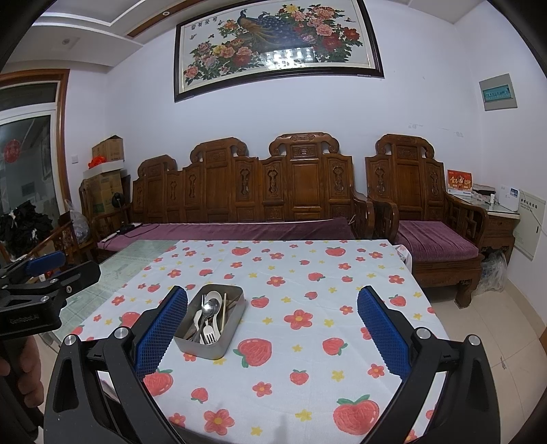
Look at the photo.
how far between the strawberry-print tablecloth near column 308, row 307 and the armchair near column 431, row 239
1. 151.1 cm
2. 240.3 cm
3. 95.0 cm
3
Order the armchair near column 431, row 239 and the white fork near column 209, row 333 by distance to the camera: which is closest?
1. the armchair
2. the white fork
2
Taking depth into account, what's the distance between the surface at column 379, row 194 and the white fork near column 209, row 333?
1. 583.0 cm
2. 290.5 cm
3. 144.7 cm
3
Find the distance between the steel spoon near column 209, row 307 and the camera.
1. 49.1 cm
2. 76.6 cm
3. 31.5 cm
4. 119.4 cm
1
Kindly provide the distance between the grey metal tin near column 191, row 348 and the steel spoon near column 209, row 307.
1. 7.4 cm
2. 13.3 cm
2
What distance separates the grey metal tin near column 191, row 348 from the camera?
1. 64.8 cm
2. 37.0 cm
2
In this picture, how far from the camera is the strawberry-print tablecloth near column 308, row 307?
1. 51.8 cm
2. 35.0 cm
1
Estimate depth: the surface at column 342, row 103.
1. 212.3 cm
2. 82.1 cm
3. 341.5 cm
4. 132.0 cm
4
